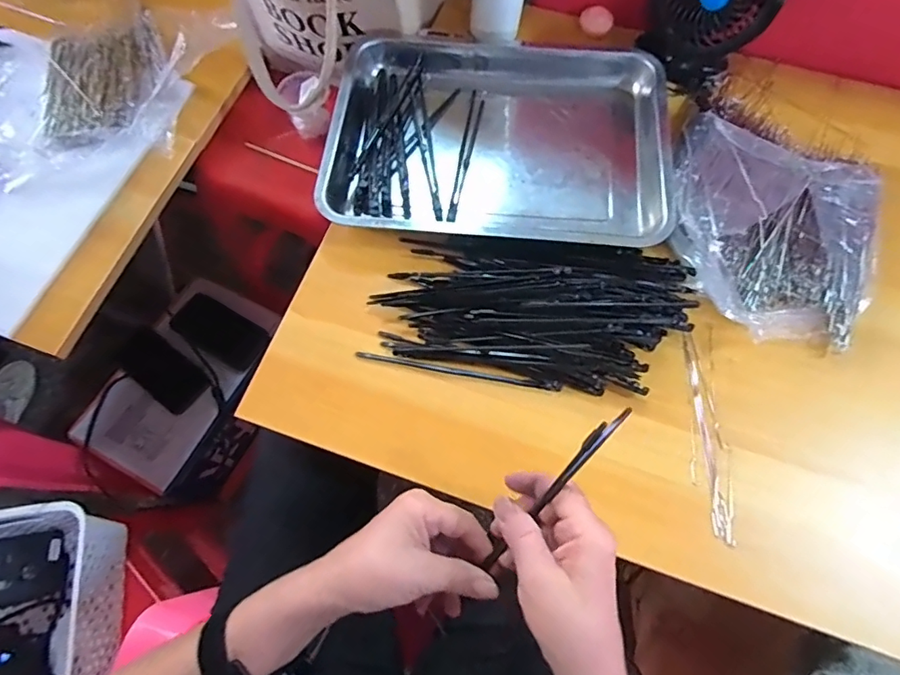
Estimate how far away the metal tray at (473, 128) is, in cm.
55.0
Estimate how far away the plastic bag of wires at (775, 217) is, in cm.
49.6
